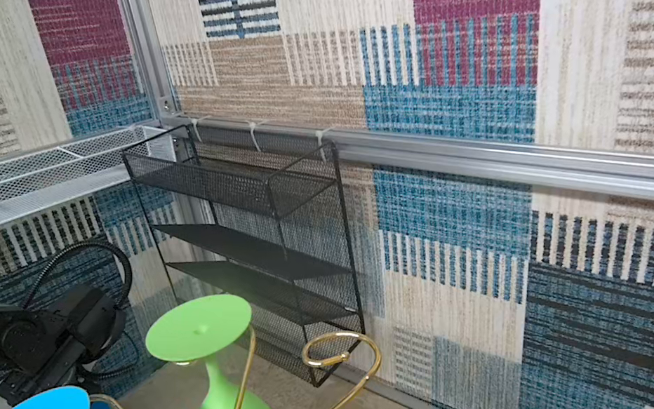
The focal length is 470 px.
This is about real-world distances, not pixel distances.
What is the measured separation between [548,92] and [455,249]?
215mm

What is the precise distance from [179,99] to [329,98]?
33.7 cm

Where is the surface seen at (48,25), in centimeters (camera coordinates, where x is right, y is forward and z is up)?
(-40.3, 74.1, 23.7)

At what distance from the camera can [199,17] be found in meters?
0.750

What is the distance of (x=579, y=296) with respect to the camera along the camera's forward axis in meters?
0.523

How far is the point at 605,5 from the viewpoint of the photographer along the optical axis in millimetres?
417

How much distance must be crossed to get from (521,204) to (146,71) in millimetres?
653

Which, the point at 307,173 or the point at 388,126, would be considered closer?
the point at 388,126

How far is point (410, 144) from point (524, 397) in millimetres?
358

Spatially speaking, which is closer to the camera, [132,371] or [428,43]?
[428,43]

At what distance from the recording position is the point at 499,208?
549mm

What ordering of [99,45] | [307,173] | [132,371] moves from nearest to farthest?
1. [307,173]
2. [99,45]
3. [132,371]

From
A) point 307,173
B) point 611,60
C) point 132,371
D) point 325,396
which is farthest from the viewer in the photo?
point 132,371

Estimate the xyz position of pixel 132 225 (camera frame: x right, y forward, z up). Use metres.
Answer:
(-0.347, 0.872, -0.041)

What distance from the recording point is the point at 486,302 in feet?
1.982

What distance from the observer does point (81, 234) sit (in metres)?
0.807

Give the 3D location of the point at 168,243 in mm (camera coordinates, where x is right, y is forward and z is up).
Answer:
(-305, 934, -76)

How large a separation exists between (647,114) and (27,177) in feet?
2.538

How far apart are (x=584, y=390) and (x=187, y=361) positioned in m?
0.492

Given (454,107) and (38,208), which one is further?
(38,208)

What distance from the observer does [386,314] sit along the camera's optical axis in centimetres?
72.3

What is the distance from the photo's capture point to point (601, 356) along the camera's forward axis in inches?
20.75

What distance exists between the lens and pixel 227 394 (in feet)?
1.151
